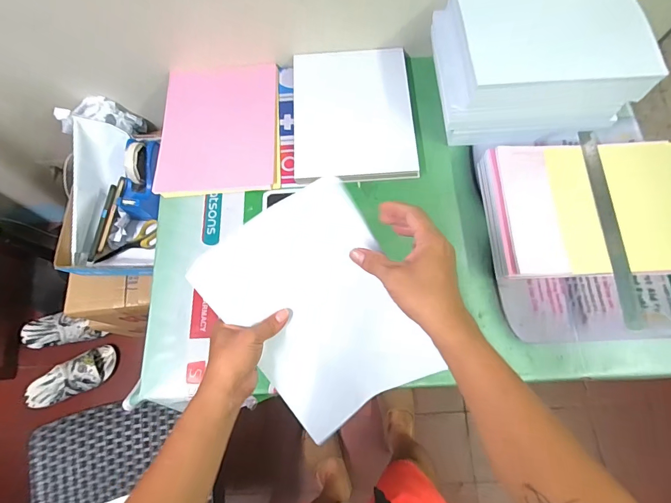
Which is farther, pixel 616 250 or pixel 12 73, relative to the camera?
pixel 12 73

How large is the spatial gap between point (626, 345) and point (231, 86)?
2.681 ft

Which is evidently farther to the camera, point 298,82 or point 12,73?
point 12,73

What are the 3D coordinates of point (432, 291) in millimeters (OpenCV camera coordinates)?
(87, 36, 335)

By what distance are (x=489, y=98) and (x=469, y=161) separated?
121 millimetres

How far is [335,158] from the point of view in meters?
0.669

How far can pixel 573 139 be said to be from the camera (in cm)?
66.7

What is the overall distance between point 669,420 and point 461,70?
1423 mm

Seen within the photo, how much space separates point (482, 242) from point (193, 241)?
1.595ft

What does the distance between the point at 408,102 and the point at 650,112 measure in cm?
144.3

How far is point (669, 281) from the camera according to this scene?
59.7 cm

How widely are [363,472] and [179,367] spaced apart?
830 millimetres

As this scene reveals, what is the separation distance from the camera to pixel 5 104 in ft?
3.091

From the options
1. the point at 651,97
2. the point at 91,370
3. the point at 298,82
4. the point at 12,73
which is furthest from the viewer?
the point at 651,97

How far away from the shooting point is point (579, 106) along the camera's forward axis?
605mm

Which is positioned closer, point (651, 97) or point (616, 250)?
point (616, 250)

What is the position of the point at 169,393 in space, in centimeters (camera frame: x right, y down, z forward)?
(-25.8, 22.0, 58.3)

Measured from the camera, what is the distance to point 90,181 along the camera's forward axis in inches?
31.08

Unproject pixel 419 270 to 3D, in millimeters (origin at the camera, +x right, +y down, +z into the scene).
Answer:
(77, 18, 345)

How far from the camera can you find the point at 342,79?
0.720 m

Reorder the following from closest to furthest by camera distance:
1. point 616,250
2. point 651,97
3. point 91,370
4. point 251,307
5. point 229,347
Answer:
point 229,347 < point 251,307 < point 616,250 < point 91,370 < point 651,97

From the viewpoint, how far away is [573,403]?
4.027 feet

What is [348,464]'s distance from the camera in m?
1.180
